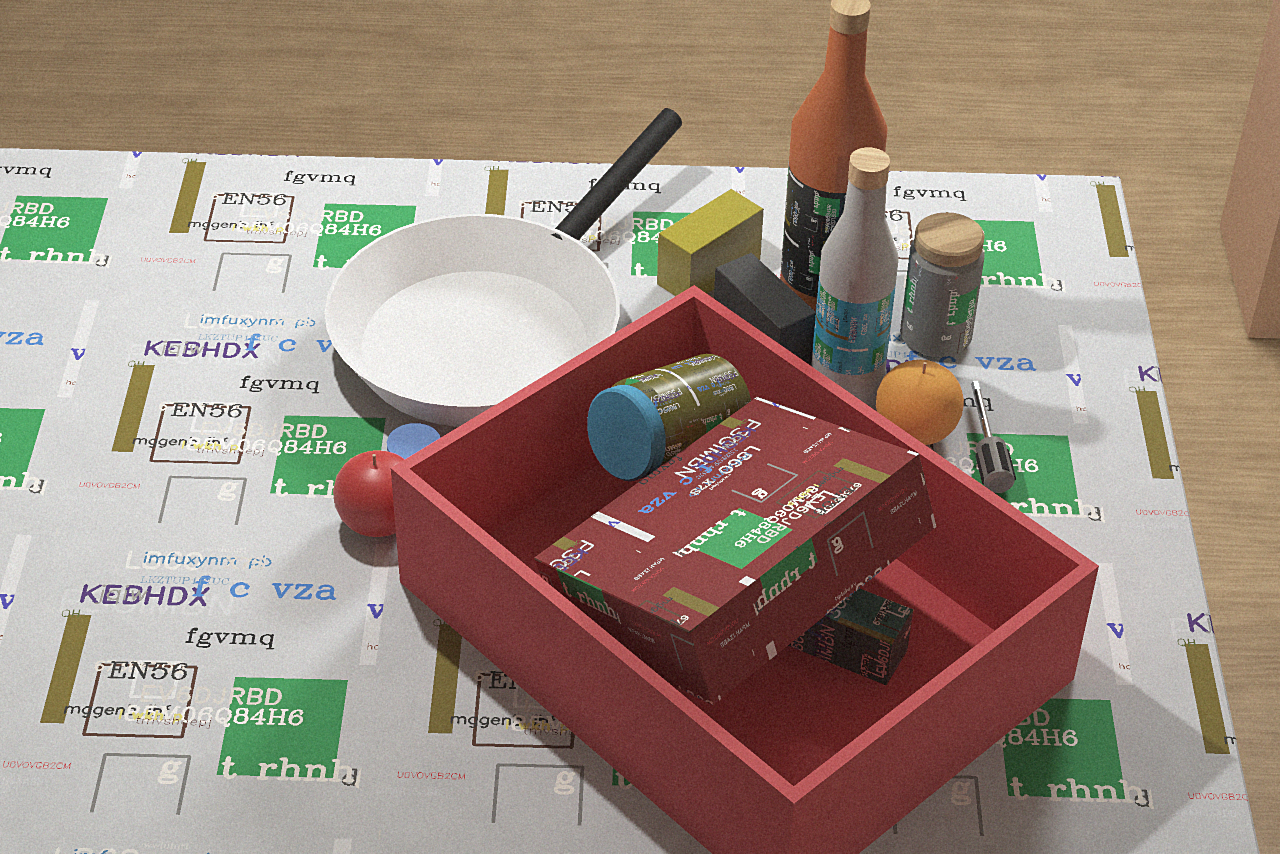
Of the block at x=708, y=242 and the jar at x=662, y=413, the one with the larger depth is the block.
The distance from the camera to the surface at x=467, y=247 is 2.00 meters.
Measured from the camera, the bottle at x=857, y=283 is 1.80 meters away.
The camera depth at the surface at x=430, y=414 is 1.86 meters.
In this image, the depth of the surface at x=716, y=323 is roughly 1.80 meters.
Measured from the camera, the surface at x=388, y=237 is 1.98 meters away.
The camera sees the surface at x=404, y=294 at a depth of 1.98 meters.
Along the camera's viewing axis, the surface at x=913, y=491 is 1.61 meters out.
